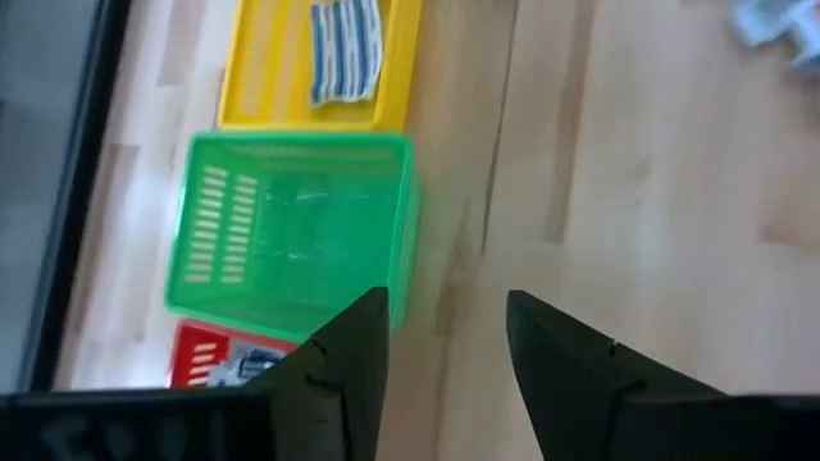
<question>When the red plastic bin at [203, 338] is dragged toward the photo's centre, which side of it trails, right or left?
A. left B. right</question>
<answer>A. left</answer>
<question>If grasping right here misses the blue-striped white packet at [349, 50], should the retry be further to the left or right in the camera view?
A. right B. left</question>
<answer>B. left</answer>
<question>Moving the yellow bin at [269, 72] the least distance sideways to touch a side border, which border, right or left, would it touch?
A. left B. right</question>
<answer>A. left</answer>
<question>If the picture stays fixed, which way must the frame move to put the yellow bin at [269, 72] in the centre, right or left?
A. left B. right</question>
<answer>A. left</answer>
